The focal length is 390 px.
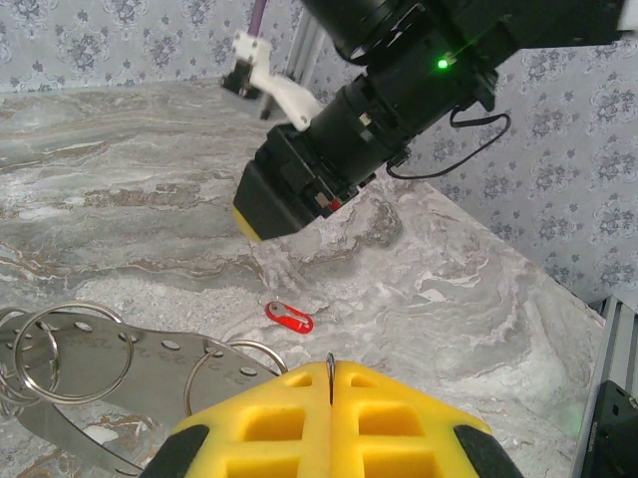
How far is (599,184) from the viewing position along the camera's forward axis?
1.936 feet

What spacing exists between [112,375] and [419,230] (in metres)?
0.44

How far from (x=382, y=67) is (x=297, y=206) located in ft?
0.34

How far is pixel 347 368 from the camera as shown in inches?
3.35

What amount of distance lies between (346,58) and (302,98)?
0.184 feet

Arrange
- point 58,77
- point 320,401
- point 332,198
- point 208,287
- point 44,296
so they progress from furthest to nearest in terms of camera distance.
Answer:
point 58,77 > point 208,287 > point 44,296 > point 332,198 > point 320,401

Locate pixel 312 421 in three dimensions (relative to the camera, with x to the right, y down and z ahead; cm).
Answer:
(-0.2, 3.1, 6.5)

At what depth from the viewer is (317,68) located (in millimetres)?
836

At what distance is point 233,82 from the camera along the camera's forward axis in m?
0.27

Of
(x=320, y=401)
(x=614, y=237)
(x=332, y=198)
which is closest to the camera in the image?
(x=320, y=401)

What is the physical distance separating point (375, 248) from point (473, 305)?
0.14 m

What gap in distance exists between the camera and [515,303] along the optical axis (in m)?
0.52

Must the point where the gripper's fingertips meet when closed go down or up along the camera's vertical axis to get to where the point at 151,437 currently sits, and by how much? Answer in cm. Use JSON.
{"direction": "down", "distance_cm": 10.2}

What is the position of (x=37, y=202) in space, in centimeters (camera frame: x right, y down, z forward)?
(-27.3, -3.5, 36.9)

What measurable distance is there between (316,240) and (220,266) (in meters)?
0.12

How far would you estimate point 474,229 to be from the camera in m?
0.62

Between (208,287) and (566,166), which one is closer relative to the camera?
(208,287)

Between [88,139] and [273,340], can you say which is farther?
[88,139]

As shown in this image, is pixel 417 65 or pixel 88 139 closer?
pixel 417 65

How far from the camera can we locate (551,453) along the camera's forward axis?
372mm

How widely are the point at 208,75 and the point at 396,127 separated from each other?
0.56 m

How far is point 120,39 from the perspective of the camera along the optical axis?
1.788 ft

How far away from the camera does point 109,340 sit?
0.704ft

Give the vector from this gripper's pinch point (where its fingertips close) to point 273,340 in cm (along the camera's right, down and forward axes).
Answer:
(-4.7, 5.6, 26.2)

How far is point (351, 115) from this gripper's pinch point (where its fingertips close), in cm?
19.1

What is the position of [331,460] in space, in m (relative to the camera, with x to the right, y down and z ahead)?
(0.001, 0.032, 0.056)

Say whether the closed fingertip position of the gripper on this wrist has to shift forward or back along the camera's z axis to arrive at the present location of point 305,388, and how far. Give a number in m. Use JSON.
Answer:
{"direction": "back", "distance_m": 0.017}
